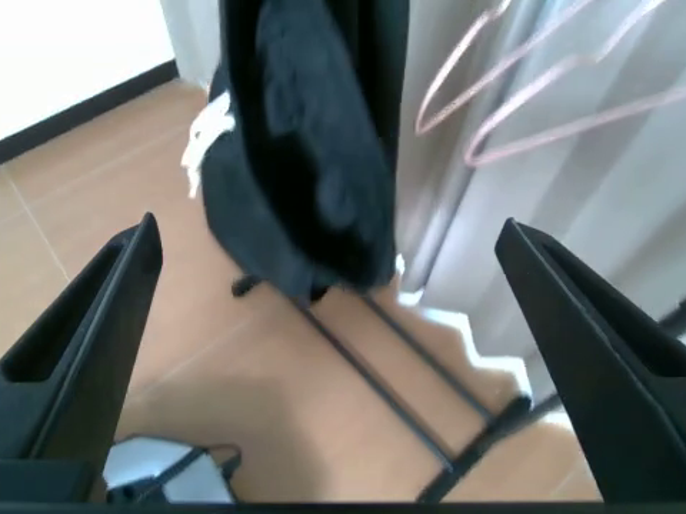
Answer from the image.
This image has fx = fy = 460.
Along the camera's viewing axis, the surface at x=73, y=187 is 5.2 ft out.
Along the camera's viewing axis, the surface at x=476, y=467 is 3.9 ft out.
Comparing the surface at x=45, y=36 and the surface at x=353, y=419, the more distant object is the surface at x=45, y=36.
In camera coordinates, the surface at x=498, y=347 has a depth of 4.3 ft.
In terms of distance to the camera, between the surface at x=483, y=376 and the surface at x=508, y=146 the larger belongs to the surface at x=483, y=376.
